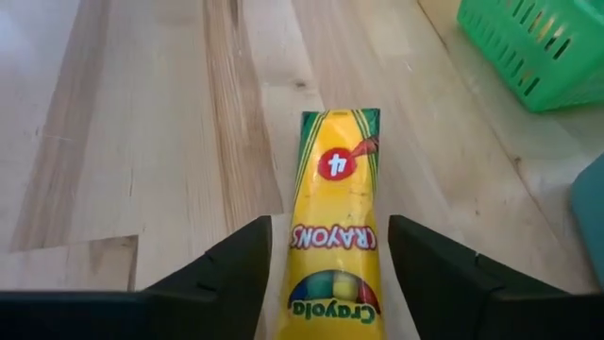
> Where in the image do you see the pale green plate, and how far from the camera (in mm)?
not found
